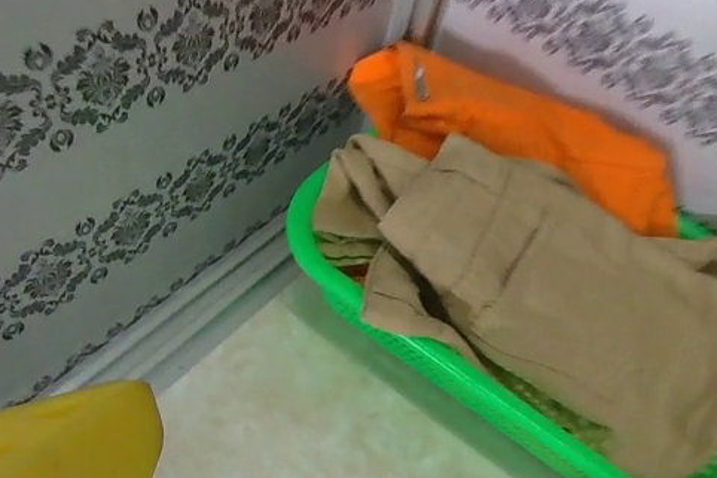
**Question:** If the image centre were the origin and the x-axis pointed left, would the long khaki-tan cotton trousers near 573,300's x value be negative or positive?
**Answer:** negative

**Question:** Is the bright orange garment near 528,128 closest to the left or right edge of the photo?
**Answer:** right

